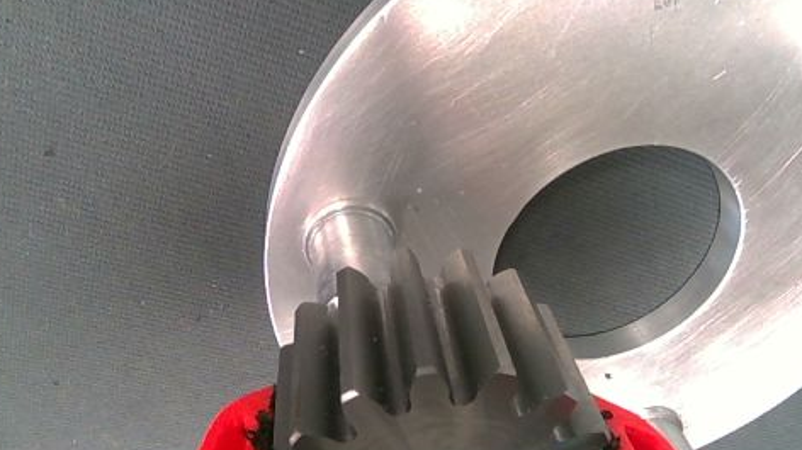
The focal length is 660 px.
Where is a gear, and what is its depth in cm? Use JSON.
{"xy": [440, 423], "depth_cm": 7.4}
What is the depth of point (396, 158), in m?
0.112
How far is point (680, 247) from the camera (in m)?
0.136
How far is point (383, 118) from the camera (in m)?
0.108
